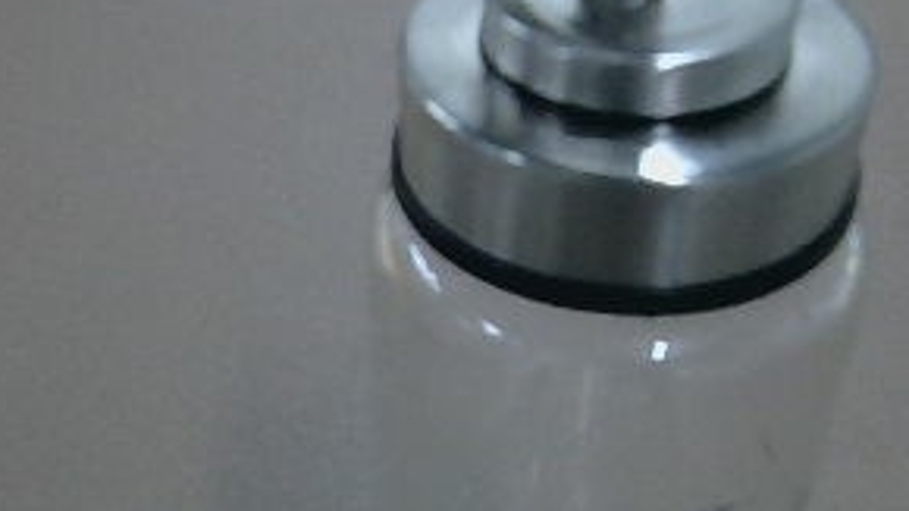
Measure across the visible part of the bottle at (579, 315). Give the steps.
Physical span: about 5.5 cm
Endpoints: (375, 302), (851, 333)
Apparent span = sqrt((851 - 375)^2 + (333 - 302)^2) = 477 px
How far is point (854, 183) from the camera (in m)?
0.157
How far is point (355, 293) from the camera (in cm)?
37.5
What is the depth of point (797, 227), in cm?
15.0
